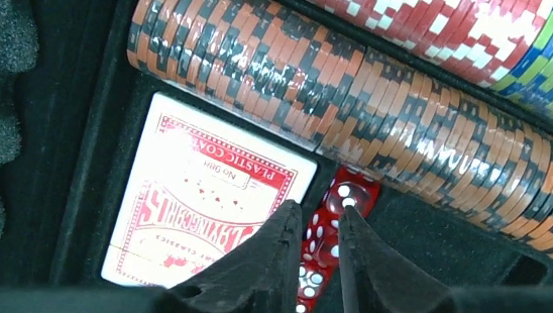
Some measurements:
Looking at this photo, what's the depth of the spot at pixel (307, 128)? 0.136 meters
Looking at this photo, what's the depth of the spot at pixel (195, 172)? 0.172 meters
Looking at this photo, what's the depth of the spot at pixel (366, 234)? 0.106 meters
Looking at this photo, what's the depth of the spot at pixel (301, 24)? 0.134 meters
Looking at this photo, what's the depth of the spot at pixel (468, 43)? 0.117 meters
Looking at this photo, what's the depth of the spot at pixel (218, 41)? 0.130 meters
